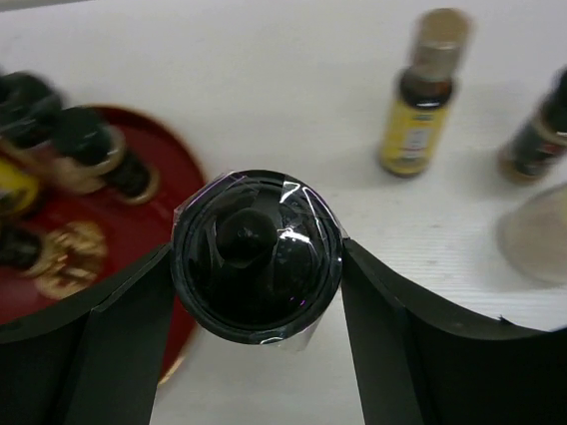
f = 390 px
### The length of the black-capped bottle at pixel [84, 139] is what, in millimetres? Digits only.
105

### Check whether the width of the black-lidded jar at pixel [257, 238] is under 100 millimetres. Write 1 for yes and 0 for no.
1

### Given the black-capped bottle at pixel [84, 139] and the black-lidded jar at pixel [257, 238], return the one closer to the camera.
black-lidded jar

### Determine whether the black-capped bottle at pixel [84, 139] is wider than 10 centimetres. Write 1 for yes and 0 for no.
0

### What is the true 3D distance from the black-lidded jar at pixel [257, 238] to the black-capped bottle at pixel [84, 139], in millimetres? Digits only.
203

